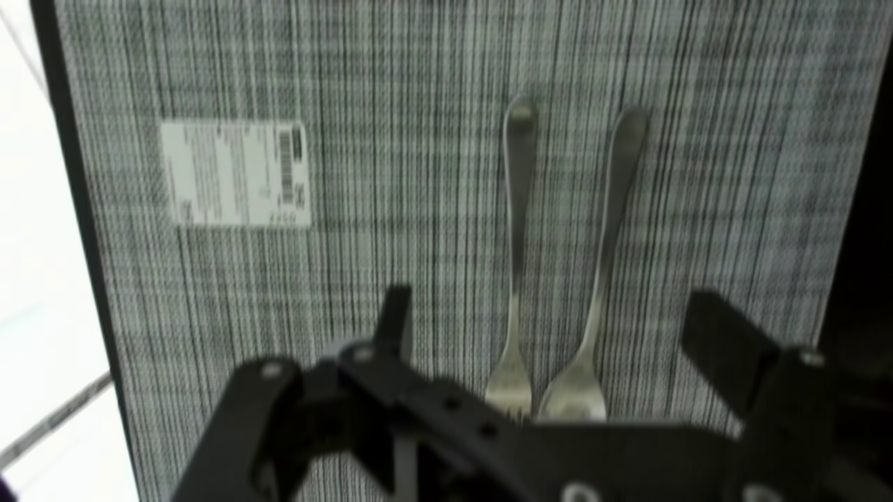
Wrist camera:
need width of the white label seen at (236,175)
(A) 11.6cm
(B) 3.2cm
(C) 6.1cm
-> (C) 6.1cm
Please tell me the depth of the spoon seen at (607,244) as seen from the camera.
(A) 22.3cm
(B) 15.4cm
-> (A) 22.3cm
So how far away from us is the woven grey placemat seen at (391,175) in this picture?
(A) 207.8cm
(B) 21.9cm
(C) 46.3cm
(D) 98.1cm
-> (B) 21.9cm
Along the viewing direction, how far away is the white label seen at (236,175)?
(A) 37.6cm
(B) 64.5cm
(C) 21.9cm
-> (C) 21.9cm
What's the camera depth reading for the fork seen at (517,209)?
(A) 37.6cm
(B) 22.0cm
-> (B) 22.0cm
